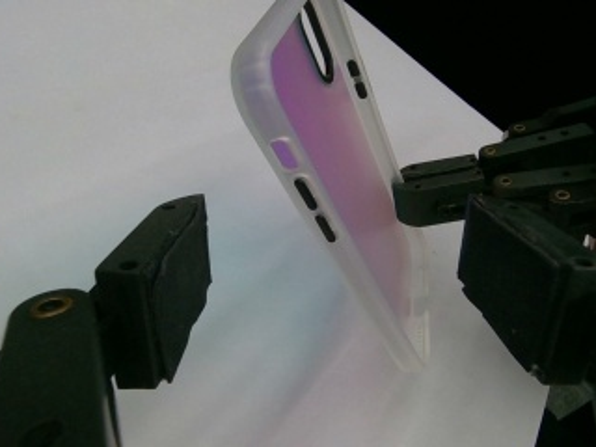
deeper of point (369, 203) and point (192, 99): point (192, 99)
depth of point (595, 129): 17.7 centimeters
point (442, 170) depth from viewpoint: 18.4 centimeters
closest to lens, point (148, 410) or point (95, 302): point (95, 302)
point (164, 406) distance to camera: 18.3 centimeters
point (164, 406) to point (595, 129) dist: 23.1 centimeters
